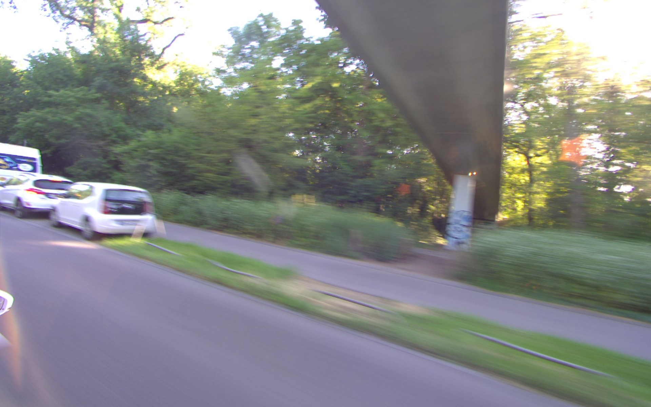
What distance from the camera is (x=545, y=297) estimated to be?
7.48 meters

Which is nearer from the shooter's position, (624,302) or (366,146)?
(624,302)

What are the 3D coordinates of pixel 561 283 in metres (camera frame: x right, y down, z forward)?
(5.29, 1.54, 7.54)

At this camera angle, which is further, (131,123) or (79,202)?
(131,123)

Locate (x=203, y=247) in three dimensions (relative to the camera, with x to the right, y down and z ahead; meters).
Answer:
(-3.31, 0.91, 8.97)

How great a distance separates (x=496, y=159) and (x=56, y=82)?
26.0 meters

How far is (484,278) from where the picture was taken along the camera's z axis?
832 cm

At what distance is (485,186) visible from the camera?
2493 cm

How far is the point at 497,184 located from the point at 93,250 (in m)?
25.3

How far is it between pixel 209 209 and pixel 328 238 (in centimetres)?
544

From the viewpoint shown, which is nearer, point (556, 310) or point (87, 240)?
point (556, 310)

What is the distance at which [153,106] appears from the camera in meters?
22.2

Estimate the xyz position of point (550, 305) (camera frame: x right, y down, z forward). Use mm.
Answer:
(4736, 1904, 7104)

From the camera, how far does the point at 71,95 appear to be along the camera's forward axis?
1685 cm

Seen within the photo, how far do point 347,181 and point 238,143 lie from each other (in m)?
11.2

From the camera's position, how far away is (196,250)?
8.42 meters

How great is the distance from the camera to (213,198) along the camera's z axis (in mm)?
13991

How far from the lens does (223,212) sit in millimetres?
12812

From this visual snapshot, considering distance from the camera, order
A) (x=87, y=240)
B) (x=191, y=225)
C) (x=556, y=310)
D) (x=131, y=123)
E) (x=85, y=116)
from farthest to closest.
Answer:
(x=131, y=123) > (x=85, y=116) > (x=191, y=225) > (x=87, y=240) > (x=556, y=310)

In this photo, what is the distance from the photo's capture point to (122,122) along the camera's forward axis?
2228cm

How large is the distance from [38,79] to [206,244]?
2055 cm

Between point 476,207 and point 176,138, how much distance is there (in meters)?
30.7

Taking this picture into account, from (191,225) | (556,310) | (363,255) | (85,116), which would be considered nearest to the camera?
(556,310)
